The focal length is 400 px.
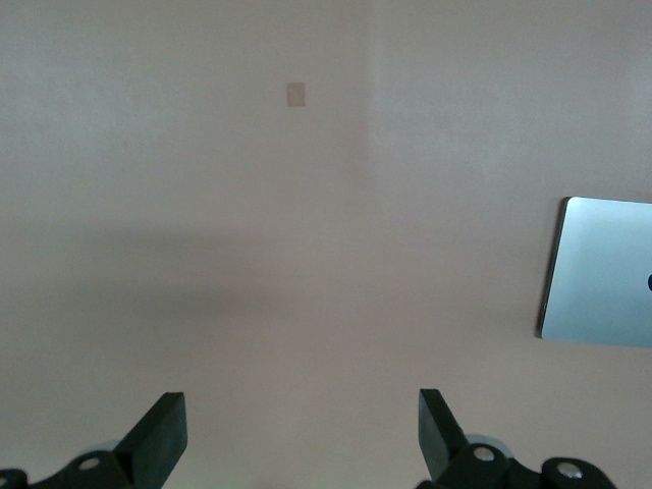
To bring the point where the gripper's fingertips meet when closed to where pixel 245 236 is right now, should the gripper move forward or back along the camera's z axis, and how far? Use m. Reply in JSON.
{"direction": "forward", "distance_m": 0.384}

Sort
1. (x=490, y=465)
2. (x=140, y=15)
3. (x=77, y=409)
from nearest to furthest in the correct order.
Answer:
1. (x=490, y=465)
2. (x=140, y=15)
3. (x=77, y=409)

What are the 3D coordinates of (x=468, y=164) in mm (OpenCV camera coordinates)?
(189, -115, 536)

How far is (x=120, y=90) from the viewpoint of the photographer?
51.0 cm

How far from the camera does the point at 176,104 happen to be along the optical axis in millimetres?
515

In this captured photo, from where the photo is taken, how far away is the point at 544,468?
0.320ft

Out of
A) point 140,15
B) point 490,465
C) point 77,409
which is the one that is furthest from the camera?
point 77,409

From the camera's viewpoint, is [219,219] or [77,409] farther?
[77,409]

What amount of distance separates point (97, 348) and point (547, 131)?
70.7 centimetres

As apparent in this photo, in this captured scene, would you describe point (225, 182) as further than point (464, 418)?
No

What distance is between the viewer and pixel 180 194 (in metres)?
0.536

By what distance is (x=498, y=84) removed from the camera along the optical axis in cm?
51.6

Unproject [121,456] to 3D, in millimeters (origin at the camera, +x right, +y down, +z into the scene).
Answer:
(-59, 60, 112)

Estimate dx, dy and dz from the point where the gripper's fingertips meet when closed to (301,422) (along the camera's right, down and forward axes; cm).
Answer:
(-3.3, 20.4, 43.9)

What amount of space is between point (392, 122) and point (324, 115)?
91 millimetres

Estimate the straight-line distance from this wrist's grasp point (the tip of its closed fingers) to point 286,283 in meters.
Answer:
0.401

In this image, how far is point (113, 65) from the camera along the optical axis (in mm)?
504

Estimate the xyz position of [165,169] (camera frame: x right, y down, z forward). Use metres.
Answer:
(-0.220, -0.107, 0.530)

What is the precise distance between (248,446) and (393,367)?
0.850 feet

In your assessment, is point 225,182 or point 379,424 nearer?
point 225,182

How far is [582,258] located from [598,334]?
0.123 meters

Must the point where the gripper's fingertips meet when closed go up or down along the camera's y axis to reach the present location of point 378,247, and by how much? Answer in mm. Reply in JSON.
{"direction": "up", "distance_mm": 65}

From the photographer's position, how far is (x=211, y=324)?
0.571 meters

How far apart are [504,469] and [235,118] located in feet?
1.663

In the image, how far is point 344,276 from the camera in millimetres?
562

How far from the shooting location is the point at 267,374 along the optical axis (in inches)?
23.14

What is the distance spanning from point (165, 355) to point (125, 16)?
18.02 inches
